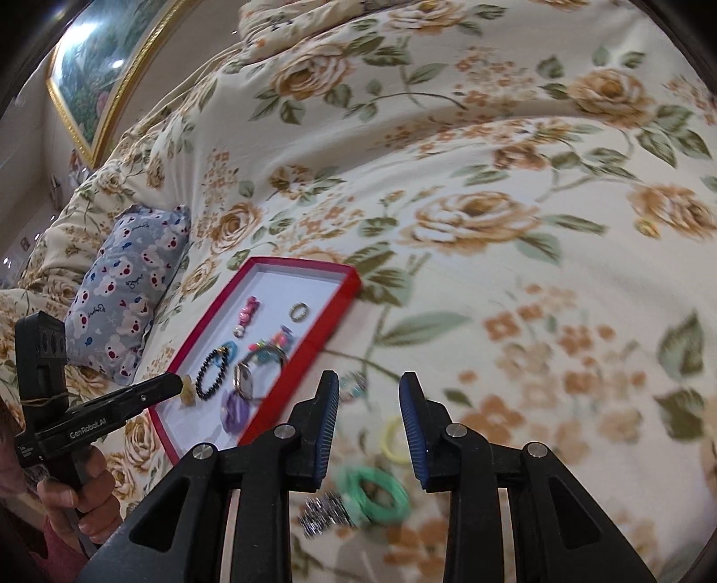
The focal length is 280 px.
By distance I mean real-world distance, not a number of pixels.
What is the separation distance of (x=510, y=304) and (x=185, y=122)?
82.0 cm

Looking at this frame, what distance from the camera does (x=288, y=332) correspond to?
0.284 meters

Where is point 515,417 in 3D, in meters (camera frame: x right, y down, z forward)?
(0.096, 0.070, 0.146)

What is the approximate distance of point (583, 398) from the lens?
12.6 cm

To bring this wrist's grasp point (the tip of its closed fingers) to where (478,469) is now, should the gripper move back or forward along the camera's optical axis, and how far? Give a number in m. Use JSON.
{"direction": "back", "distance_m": 0.069}

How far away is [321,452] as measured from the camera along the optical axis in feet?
0.243

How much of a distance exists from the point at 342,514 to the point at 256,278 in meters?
0.353

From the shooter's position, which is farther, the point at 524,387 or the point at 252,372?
the point at 252,372

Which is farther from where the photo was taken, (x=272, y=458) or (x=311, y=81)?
(x=311, y=81)

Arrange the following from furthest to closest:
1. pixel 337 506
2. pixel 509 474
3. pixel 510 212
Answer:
1. pixel 510 212
2. pixel 337 506
3. pixel 509 474

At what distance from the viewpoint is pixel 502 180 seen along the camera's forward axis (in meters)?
0.296

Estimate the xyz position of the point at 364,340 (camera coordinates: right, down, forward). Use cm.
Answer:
(0.1, 3.0, 25.1)

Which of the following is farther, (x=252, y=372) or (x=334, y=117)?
(x=334, y=117)

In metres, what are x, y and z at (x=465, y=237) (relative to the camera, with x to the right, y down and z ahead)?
(0.105, -0.073, 0.265)

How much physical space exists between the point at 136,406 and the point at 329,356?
18.0cm

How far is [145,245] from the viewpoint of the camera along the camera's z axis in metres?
0.591

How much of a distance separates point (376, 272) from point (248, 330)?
7.07 inches

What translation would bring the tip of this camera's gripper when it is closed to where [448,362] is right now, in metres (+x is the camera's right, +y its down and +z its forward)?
(0.062, 0.004, 0.068)

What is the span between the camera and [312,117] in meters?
0.447

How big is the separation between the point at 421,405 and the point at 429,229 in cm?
24.5

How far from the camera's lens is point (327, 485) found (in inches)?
6.59

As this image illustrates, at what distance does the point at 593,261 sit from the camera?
0.571ft

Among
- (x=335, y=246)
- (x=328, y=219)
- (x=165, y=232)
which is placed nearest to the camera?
(x=335, y=246)

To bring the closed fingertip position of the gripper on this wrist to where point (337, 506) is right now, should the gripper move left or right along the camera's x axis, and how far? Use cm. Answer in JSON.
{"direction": "left", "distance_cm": 1.9}

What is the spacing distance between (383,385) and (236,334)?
0.729ft

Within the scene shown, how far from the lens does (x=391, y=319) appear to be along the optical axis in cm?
25.1

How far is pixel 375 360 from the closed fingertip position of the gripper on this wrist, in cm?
10.1
